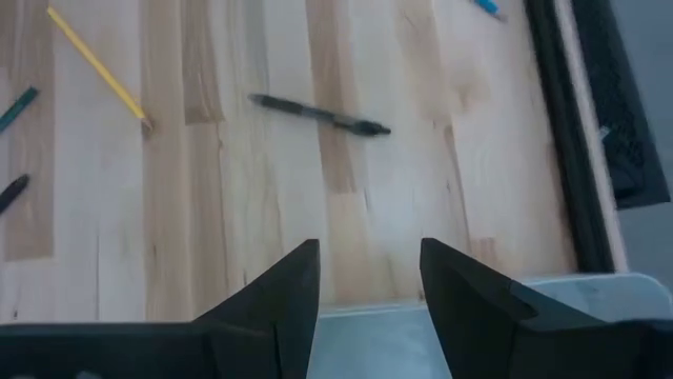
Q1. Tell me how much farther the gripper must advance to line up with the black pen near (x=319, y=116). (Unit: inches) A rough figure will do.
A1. 10 inches forward.

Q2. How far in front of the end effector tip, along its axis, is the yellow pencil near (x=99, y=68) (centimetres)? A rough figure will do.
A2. Something like 27 centimetres.

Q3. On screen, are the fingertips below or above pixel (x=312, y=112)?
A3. The fingertips appear below pixel (x=312, y=112) in the image.

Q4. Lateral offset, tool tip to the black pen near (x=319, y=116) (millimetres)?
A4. Best guess: 29 millimetres to the left.

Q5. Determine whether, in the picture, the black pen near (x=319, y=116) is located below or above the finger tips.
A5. In the picture, the black pen near (x=319, y=116) is above the finger tips.

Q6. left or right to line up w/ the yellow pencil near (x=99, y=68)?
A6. It's left for the yellow pencil near (x=99, y=68).

